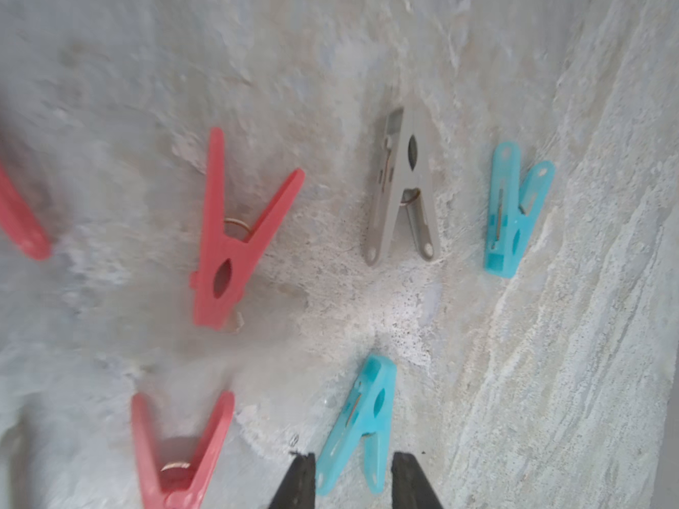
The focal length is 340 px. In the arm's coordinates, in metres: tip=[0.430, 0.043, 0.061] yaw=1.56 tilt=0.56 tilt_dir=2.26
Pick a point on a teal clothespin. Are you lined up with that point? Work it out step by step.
Teal clothespin: pixel (365, 415)
Where the gripper would land: (305, 396)
Gap right in the image ≈ 0.021 m
Gap up in the image ≈ -0.008 m
Image right, in the arm's axes = (cos(yaw), sin(yaw)) = (cos(1.56), sin(1.56)) = (0.011, 1.000)
Image up, in the arm's axes = (-sin(yaw), cos(yaw)) = (-1.000, 0.011)
Move = gap right · image right + gap up · image up = 0.021 · (0.011, 1.000) + (-0.008) · (-1.000, 0.011) = (0.008, 0.021) m
Goal = tip + move = (0.430, 0.043) + (0.008, 0.021) = (0.438, 0.064) m
Length of the move = √(0.008² + 0.021²) = 0.022 m
Lined up (within 0.02 m)? 0.022 ≥ 0.02, so no
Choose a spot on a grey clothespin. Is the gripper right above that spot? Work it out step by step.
Grey clothespin: pixel (404, 185)
Where the gripper would land: (305, 396)
Gap right in the image ≈ 0.034 m
Gap up in the image ≈ 0.076 m
Image right, in the arm's axes = (cos(yaw), sin(yaw)) = (cos(1.56), sin(1.56)) = (0.011, 1.000)
Image up, in the arm's axes = (-sin(yaw), cos(yaw)) = (-1.000, 0.011)
Move = gap right · image right + gap up · image up = 0.034 · (0.011, 1.000) + 0.076 · (-1.000, 0.011) = (-0.076, 0.035) m
Goal = tip + move = (0.430, 0.043) + (-0.076, 0.035) = (0.354, 0.078) m
Length of the move = √((-0.076)² + 0.035²) = 0.084 m
Lined up (within 0.02 m)? 0.084 ≥ 0.02, so no
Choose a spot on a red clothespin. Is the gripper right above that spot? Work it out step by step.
Red clothespin: pixel (231, 252)
Where the gripper would land: (305, 396)
Gap right in the image ≈ -0.028 m
Gap up in the image ≈ 0.054 m
Image right, in the arm's axes = (cos(yaw), sin(yaw)) = (cos(1.56), sin(1.56)) = (0.011, 1.000)
Image up, in the arm's axes = (-sin(yaw), cos(yaw)) = (-1.000, 0.011)
Move = gap right · image right + gap up · image up = -0.028 · (0.011, 1.000) + 0.054 · (-1.000, 0.011) = (-0.054, -0.027) m
Goal = tip + move = (0.430, 0.043) + (-0.054, -0.027) = (0.376, 0.016) m
Length of the move = √((-0.054)² + (-0.027)²) = 0.060 m
Lined up (within 0.02 m)? 0.060 ≥ 0.02, so no
